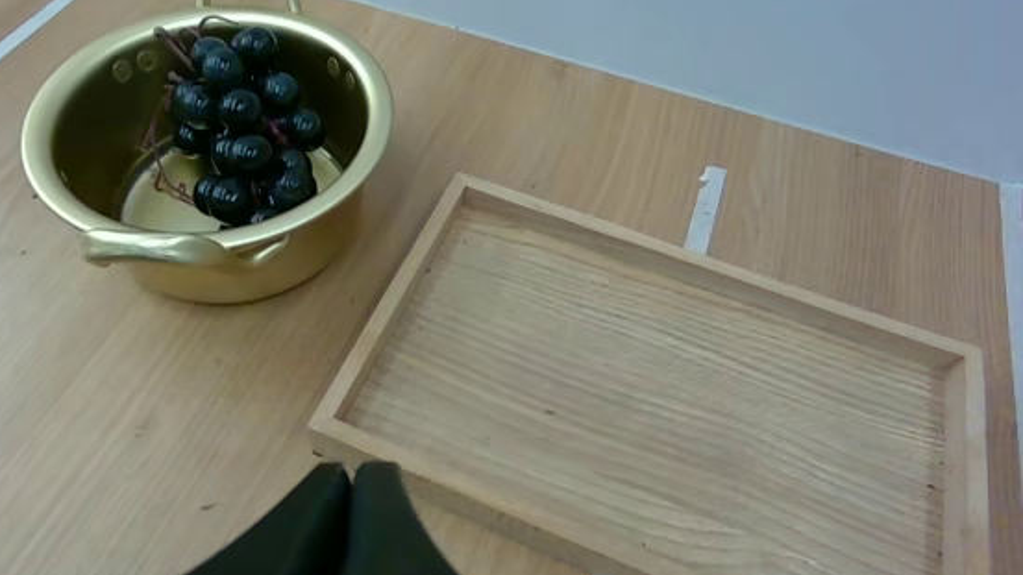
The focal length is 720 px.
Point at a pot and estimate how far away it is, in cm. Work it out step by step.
Location: (87, 167)
Edge pixels: (128, 27), (316, 272)
Size in pixels = √((316 - 128)² + (272 - 27)²) = 309 px
Physical size ≈ 15.9 cm
Distance from the camera = focal length · physical size / size in pixels = 720 · 15.9 / 309 = 37.0 cm
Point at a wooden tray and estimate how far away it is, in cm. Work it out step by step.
Location: (753, 450)
Edge pixels: (388, 290), (986, 548)
Size in pixels = √((986 - 388)² + (548 - 290)²) = 651 px
Physical size ≈ 25.9 cm
Distance from the camera = focal length · physical size / size in pixels = 720 · 25.9 / 651 = 28.6 cm
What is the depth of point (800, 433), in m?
0.312
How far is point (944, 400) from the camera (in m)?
0.323
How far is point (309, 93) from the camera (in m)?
0.383
